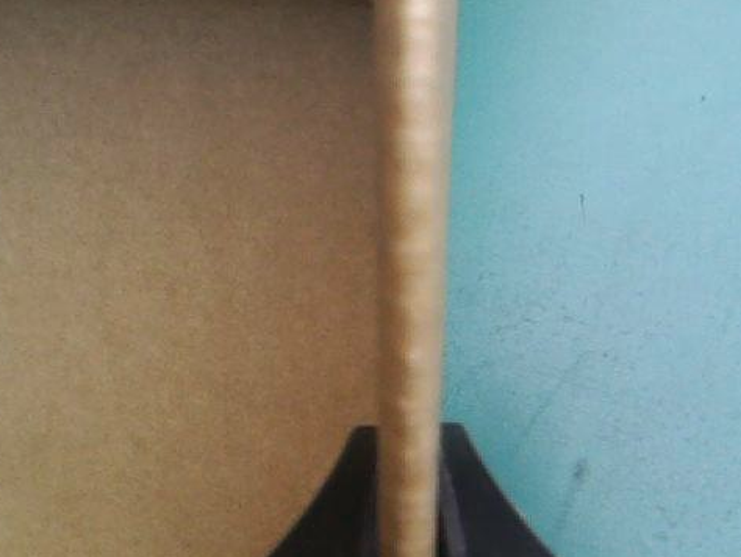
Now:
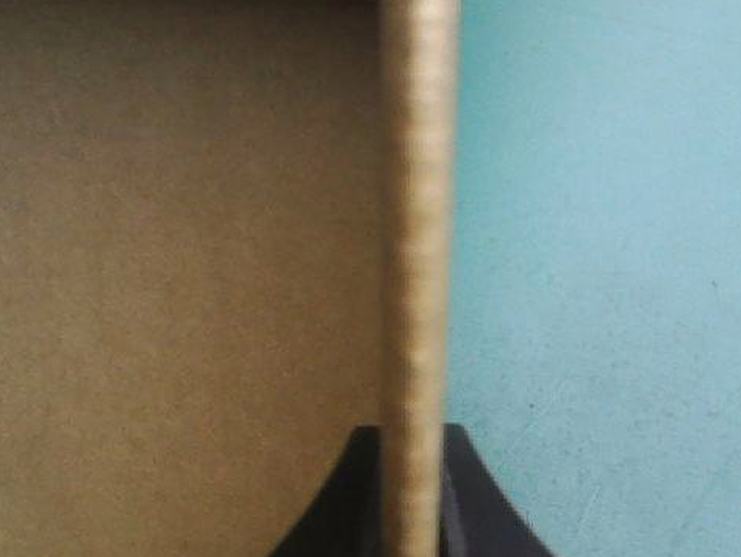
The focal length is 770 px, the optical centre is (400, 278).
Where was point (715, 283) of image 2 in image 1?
[581, 194]
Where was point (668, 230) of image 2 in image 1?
[541, 144]
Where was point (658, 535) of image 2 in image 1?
[508, 431]
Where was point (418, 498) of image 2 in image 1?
moved
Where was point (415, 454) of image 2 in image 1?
moved
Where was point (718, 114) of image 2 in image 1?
[599, 26]
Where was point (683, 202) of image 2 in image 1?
[558, 116]
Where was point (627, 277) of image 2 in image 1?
[499, 192]
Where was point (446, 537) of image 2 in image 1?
on the gripper
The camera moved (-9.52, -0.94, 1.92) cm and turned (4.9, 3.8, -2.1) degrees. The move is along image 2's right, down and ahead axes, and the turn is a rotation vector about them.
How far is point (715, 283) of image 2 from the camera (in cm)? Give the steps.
Same point in image 1: (581, 194)
Lens distortion: small
Corrected for the turn = (581, 194) rotated by (-4.9, -3.8, 2.1) degrees = (529, 266)
Disparity in x = 529 - 715 = -186 px
Pixels from centre = 529 - 400 = 129 px
Depth = (focal length * move right - pixels from centre * move ahead) / disparity = (770 * (-9.52) - 129 * 1.92) / (-186) = (-7330.4 - 247.68) / (-186) = -7578.08 / (-186) = 40.7 cm
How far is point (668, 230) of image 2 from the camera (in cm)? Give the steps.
Same point in image 1: (541, 144)
Lens distortion: small
Corrected for the turn = (541, 144) rotated by (-4.9, -3.8, 2.1) degrees = (491, 216)
Disparity in x = 491 - 668 = -177 px
Pixels from centre = 491 - 400 = 91 px
Depth = (focal length * move right - pixels from centre * move ahead) / disparity = (770 * (-9.52) - 91 * 1.92) / (-177) = (-7330.4 - 174.72) / (-177) = -7505.12 / (-177) = 42.4 cm
